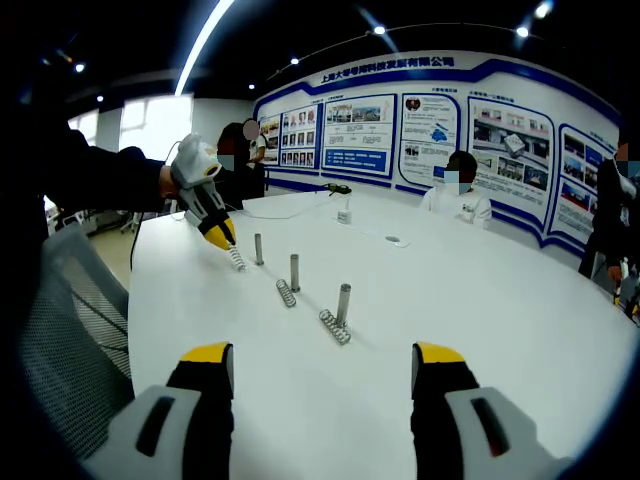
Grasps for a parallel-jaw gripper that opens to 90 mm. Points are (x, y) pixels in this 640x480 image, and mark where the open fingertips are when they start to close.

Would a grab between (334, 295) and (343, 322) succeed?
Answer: Yes

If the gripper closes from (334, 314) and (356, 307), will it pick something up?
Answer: Yes

